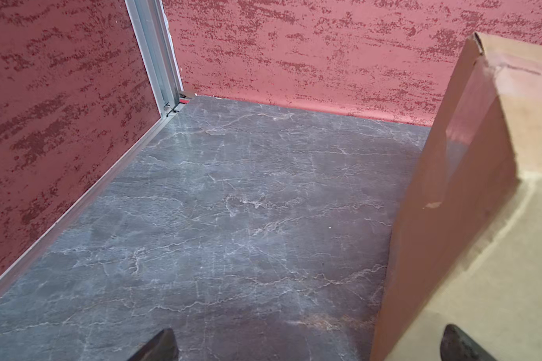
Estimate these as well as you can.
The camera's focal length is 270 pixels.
To center the box at (541,238) on the gripper's axis, what sideways and vertical motion is required?
right 6.1cm, then up 4.6cm
